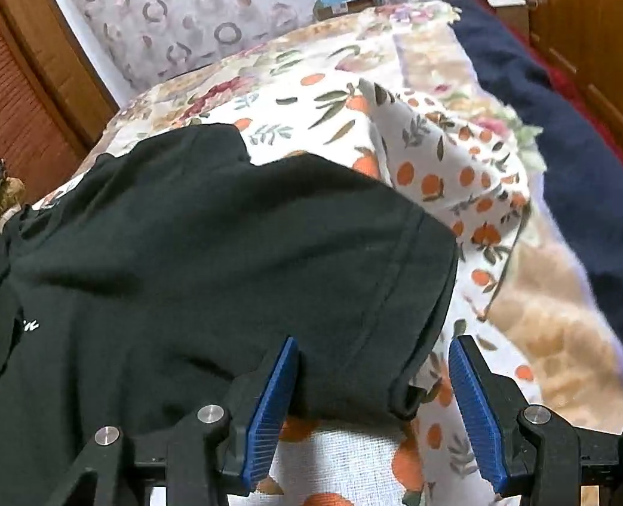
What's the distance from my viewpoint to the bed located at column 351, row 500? 8.4 cm
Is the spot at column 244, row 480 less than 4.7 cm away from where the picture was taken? nope
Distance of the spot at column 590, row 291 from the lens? 29.9 cm
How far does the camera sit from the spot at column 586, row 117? 44.6 cm
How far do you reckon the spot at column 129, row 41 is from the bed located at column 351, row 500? 234.2 cm
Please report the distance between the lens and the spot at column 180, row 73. 188.6 cm
